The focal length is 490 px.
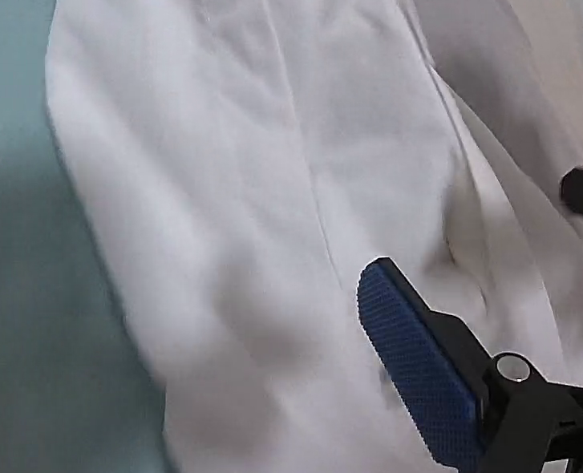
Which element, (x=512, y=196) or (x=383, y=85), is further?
(x=512, y=196)

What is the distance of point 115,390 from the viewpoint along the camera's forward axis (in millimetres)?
168

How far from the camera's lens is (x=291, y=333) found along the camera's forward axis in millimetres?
176

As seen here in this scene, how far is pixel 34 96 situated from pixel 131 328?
3.99 inches

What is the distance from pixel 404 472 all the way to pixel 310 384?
7.0 centimetres

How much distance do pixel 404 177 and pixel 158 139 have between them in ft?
0.34

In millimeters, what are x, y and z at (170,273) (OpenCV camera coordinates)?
(-41, 13, 169)

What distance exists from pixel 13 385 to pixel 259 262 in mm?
99

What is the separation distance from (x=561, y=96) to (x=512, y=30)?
6.5 centimetres

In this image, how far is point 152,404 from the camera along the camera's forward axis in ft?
0.57

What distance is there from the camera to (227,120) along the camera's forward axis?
6.65 inches

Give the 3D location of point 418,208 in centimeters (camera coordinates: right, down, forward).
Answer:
(5.5, -1.0, 20.9)

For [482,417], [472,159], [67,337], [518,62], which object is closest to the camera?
[482,417]

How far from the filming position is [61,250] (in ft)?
0.56

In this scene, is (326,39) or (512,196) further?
(512,196)

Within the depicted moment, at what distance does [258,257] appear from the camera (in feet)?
0.57

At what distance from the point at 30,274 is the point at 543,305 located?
22.9cm

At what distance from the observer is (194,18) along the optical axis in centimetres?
16.2

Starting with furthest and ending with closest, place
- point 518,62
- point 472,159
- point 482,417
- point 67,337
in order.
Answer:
point 518,62 → point 472,159 → point 67,337 → point 482,417

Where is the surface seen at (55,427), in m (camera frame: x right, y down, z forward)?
(-0.079, 0.073, 0.156)

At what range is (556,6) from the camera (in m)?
0.37

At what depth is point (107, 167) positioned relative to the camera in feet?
0.56
